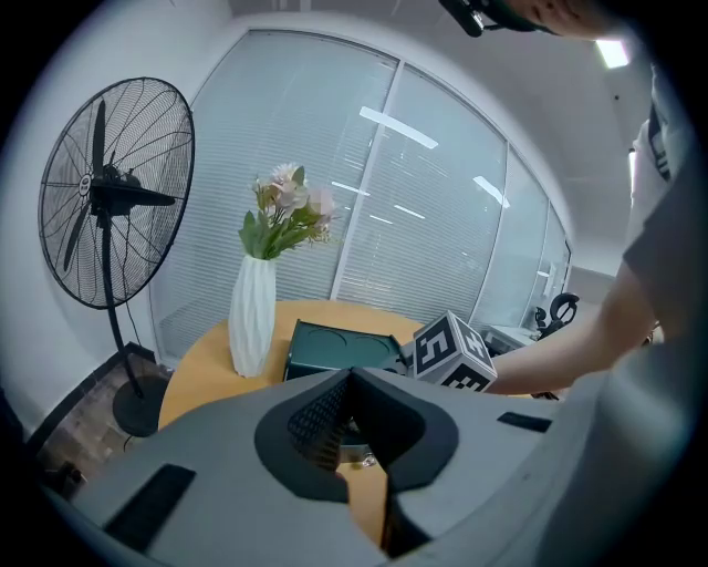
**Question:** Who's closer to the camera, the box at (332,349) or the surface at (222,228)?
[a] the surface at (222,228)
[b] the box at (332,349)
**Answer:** b

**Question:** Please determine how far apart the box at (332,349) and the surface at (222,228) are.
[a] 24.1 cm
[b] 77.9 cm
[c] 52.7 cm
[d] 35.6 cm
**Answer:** b

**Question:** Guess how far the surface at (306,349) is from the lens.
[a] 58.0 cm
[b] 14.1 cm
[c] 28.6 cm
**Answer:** c

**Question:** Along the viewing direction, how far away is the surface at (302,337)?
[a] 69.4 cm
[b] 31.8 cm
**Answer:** b

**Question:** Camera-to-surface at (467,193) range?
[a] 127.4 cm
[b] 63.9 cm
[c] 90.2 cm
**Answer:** c

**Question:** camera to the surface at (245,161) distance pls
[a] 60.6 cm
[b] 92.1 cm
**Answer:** a

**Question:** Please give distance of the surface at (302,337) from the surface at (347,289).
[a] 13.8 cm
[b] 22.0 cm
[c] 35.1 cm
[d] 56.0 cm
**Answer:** d

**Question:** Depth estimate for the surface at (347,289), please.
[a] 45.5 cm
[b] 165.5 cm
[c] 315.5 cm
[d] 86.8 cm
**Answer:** d

